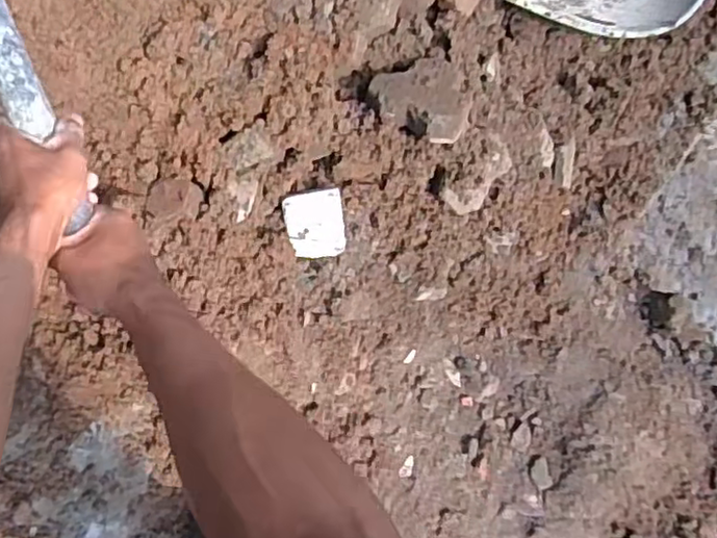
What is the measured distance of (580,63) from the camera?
1.364 metres

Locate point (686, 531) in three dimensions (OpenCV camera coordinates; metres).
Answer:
(0.639, 0.512, 1.512)

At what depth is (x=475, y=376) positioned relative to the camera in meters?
1.411

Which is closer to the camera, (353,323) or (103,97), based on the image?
(103,97)

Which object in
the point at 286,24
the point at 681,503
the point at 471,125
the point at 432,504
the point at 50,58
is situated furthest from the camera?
the point at 681,503

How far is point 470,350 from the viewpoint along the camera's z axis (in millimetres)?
1392

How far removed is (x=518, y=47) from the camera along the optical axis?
1.297m

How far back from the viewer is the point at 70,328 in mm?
1092

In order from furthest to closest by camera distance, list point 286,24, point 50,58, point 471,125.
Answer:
point 471,125, point 286,24, point 50,58

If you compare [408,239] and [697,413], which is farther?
[697,413]

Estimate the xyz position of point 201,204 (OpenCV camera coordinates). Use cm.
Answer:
(-24.1, -9.9, 102.5)

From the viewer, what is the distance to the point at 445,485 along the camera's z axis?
1393mm

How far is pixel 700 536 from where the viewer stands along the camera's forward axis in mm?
1514

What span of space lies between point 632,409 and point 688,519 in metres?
0.243

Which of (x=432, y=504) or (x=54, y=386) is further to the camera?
(x=432, y=504)

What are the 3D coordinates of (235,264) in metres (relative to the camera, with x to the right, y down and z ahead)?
(-0.193, -0.007, 1.060)

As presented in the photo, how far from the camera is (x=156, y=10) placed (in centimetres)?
95.4

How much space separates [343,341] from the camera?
1200 millimetres

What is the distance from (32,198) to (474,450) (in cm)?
109.7

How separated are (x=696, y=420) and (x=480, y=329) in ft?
1.673

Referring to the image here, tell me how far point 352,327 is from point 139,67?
1.816ft

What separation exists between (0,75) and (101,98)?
0.444 meters

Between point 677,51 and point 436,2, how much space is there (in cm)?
56.3
